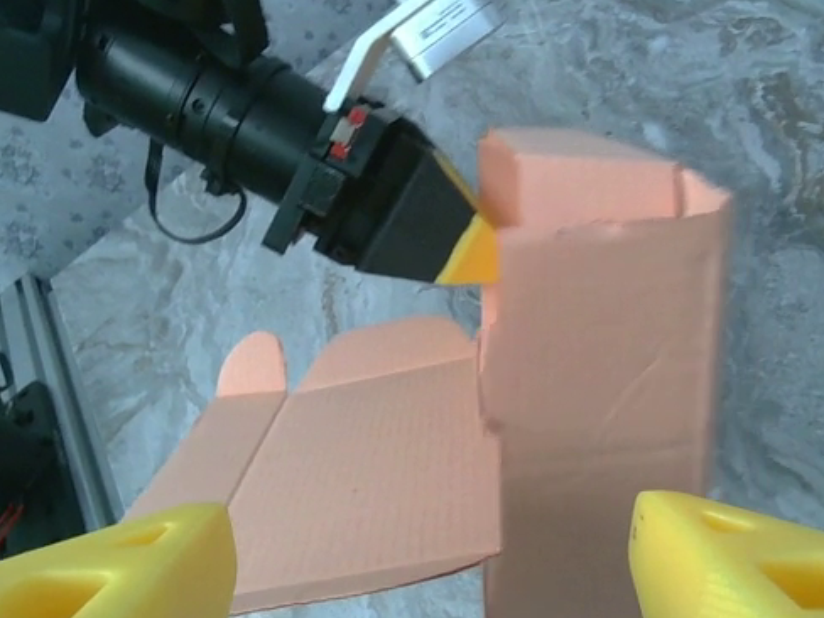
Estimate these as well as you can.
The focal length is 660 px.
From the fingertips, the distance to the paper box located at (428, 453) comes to 5.8 inches.
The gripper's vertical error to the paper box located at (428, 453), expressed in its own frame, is 3.4 inches down.
